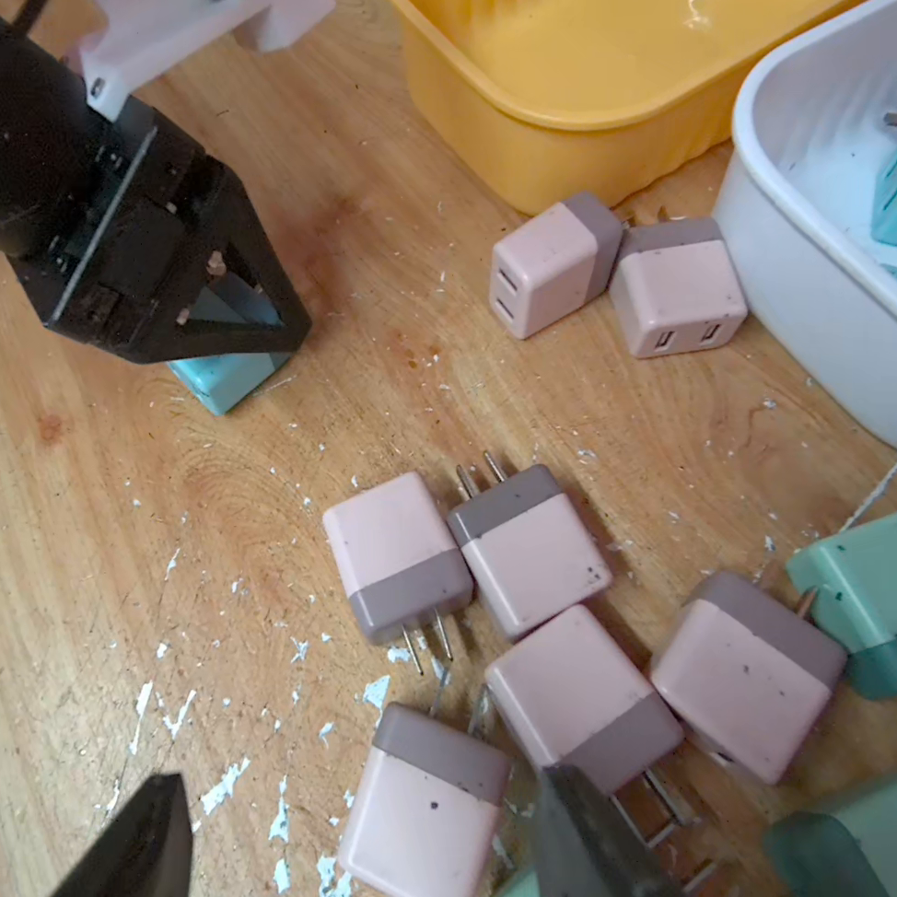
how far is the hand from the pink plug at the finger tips 10.0 centimetres
